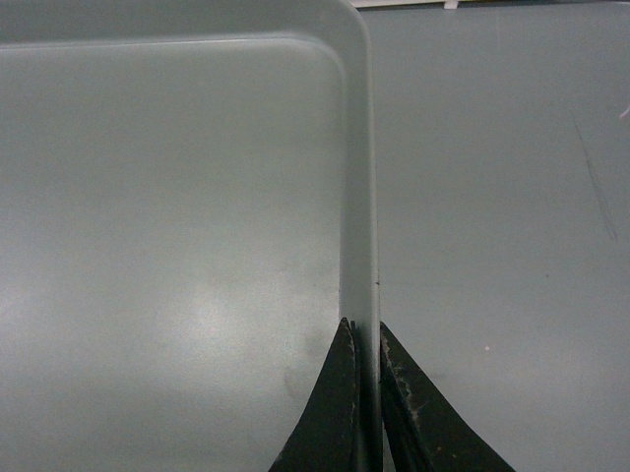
(1) the spot at pixel 245,314 further from lens than the spot at pixel 334,107
Yes or no?
Solution: No
(2) Checking: how far is the spot at pixel 239,26 from my camera right now? [metres]
Solution: 0.145
(3) Which has the lower depth value, the spot at pixel 31,110 or the spot at pixel 460,421?
Solution: spot at pixel 460,421
(4) What's the distance to the spot at pixel 151,262 from the camera position? [metres]
Solution: 0.116
(5) What's the camera's distance to the spot at pixel 107,54? [metres]
Solution: 0.151
(6) Estimate the true distance between the spot at pixel 239,26 and the spot at pixel 151,262. [metres]
Solution: 0.093
